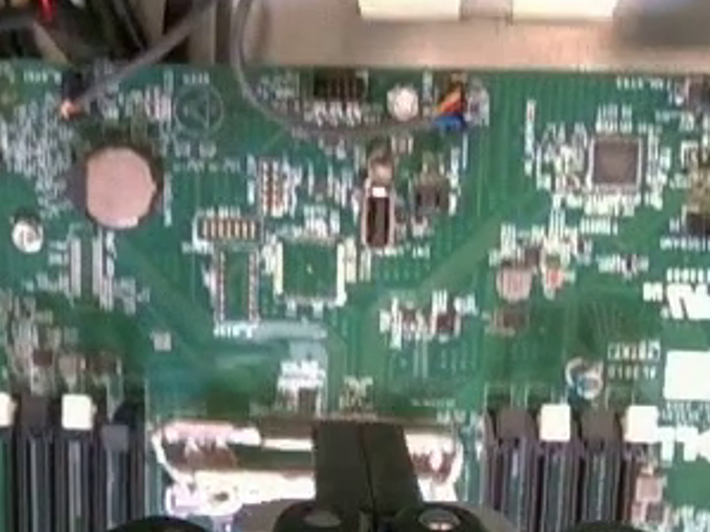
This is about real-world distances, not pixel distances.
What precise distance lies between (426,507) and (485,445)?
0.415ft

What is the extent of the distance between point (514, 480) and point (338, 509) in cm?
13.6

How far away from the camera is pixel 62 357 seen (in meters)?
0.24

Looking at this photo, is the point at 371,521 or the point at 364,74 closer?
the point at 371,521

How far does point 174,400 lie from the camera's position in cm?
24.2

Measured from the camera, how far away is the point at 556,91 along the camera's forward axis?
0.745ft

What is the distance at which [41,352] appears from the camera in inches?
9.41

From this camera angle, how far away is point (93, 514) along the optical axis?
24.6 cm

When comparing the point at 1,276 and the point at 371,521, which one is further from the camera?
the point at 1,276

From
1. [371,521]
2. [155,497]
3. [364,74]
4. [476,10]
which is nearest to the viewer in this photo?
[371,521]

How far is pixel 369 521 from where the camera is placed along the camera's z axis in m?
0.12

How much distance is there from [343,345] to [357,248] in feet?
0.08

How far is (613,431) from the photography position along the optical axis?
230 millimetres

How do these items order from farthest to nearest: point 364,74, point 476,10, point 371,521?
1. point 364,74
2. point 476,10
3. point 371,521

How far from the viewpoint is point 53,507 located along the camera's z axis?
24.4cm

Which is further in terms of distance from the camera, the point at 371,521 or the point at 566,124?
the point at 566,124

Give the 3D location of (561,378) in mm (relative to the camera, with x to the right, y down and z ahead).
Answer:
(51, 28, 242)

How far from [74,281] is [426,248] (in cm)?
8.9

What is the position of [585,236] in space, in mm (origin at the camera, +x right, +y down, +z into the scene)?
(56, -8, 235)

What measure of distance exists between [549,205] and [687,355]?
0.168 ft

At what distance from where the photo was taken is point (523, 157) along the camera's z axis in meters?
0.23

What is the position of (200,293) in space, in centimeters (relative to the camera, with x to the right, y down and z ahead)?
(-3.9, 0.7, 23.6)

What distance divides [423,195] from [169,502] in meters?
0.10
